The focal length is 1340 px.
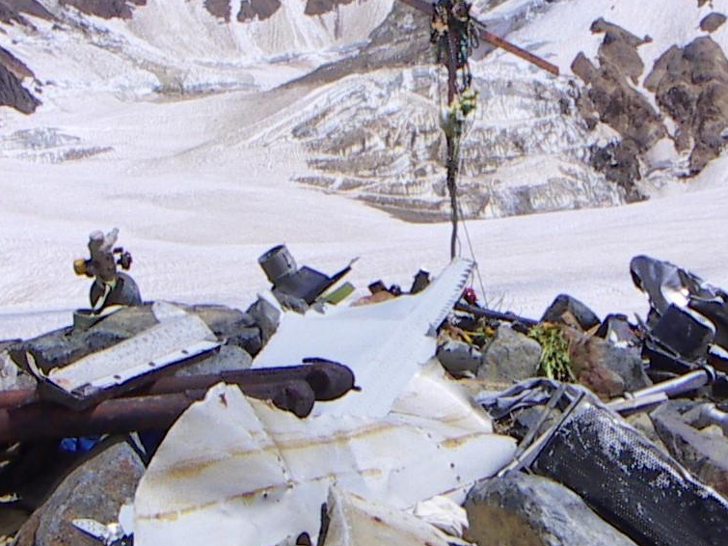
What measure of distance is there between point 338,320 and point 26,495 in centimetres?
171

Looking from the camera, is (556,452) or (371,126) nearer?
(556,452)

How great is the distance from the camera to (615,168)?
34.9 metres

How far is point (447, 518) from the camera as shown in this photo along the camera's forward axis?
17.2 feet

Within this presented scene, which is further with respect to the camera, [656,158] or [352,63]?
[352,63]

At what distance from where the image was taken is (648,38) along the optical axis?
39894 millimetres

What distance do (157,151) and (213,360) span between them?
36.8m

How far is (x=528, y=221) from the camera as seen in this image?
28.3 metres

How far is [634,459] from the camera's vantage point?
4.99 meters

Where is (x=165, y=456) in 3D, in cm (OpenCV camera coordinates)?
(-73, 68, 508)

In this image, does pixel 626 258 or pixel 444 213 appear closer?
pixel 626 258

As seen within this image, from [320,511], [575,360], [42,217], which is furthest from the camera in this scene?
[42,217]

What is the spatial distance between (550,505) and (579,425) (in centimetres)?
53

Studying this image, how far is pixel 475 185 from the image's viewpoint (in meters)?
33.7

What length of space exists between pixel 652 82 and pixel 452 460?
3412 cm

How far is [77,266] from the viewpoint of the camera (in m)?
8.84

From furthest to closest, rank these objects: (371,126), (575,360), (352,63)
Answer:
(352,63) → (371,126) → (575,360)

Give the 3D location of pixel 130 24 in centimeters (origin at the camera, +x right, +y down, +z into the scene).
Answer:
(-1168, -1253, 6783)

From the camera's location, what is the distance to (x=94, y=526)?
531 cm

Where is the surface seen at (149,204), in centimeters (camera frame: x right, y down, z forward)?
(-521, -171, 3321)

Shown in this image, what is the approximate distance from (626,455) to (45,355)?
3752mm

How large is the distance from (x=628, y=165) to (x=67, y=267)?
16174 mm

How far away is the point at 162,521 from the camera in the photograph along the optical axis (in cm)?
491
